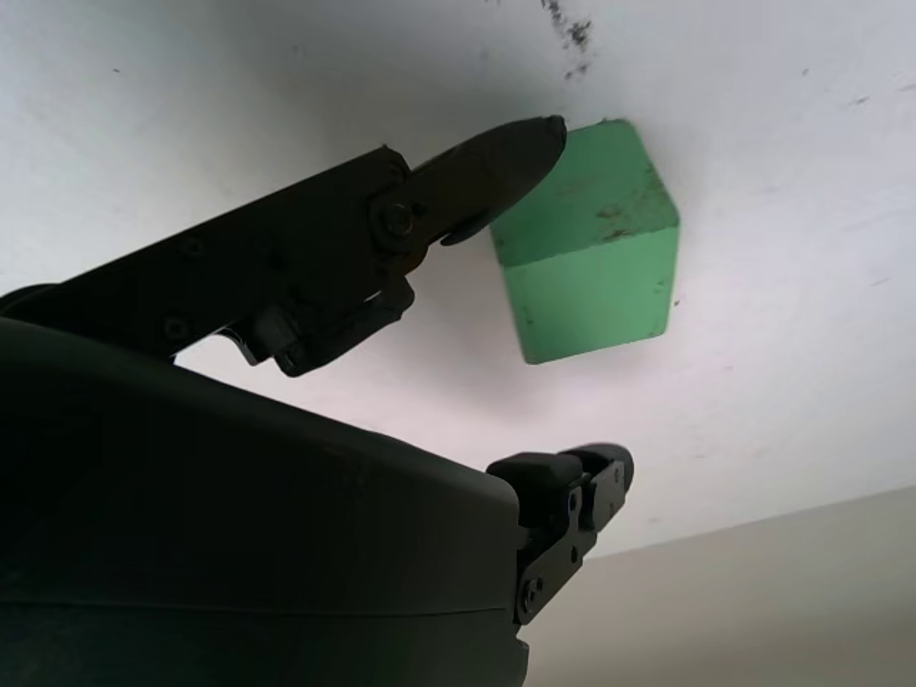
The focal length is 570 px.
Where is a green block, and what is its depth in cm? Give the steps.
Pixel: (587, 246)
Opposite edges: (501, 262), (678, 216)
Apparent size = √((678 − 501)² + (262 − 216)²) = 183 px
True size ≈ 4.6 cm
Depth = focal length × true size / apparent size = 570 × 4.6 / 183 = 14.3 cm
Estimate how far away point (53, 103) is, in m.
0.147
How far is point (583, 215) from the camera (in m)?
0.147
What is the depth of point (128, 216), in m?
0.178
